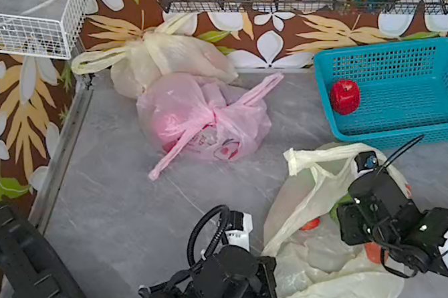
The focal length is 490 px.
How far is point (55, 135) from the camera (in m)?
1.146
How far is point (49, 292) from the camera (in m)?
0.689
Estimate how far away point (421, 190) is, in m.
1.018
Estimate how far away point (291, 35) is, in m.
1.180
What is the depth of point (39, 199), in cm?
106.5
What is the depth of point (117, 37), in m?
1.182
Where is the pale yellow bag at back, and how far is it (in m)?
(168, 48), 1.070 m
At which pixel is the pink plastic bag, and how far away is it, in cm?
(214, 123), 101.1 cm
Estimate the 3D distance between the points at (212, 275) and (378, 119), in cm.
62.1
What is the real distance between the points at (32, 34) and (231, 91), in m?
0.412
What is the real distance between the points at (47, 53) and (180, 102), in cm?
27.5
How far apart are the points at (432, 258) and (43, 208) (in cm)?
82.7
